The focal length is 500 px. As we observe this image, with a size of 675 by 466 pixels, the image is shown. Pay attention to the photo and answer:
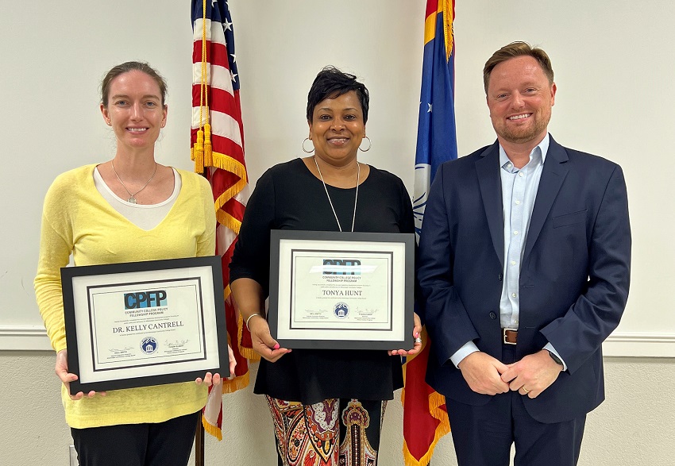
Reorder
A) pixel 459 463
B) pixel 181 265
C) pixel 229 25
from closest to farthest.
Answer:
pixel 181 265 → pixel 459 463 → pixel 229 25

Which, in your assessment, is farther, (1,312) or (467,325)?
(1,312)

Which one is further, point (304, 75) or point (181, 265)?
point (304, 75)

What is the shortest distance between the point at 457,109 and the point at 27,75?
207 cm

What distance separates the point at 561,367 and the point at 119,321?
1.30 m

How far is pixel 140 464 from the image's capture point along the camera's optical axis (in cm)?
146

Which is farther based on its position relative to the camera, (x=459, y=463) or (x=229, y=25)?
(x=229, y=25)

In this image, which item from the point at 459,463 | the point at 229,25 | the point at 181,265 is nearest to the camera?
the point at 181,265

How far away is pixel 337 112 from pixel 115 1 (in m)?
1.38

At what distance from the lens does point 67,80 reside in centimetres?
237

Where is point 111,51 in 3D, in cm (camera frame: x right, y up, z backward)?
(-108, 87, -240)

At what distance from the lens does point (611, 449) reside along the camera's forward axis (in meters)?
2.64

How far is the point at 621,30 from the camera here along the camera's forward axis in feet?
8.16

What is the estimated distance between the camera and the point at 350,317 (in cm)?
161

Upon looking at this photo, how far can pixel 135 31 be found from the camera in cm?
241

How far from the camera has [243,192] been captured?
2.29 metres

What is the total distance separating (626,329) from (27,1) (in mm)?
3307

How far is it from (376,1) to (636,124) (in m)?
1.43

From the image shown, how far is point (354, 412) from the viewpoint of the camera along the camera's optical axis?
1.86m

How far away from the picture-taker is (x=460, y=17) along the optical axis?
2.53 metres

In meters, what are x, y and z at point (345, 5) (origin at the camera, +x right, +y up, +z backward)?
(0.04, 1.13, -2.50)

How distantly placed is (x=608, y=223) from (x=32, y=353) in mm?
2530

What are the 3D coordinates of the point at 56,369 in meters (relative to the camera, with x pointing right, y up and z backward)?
(-0.78, -0.38, -1.39)
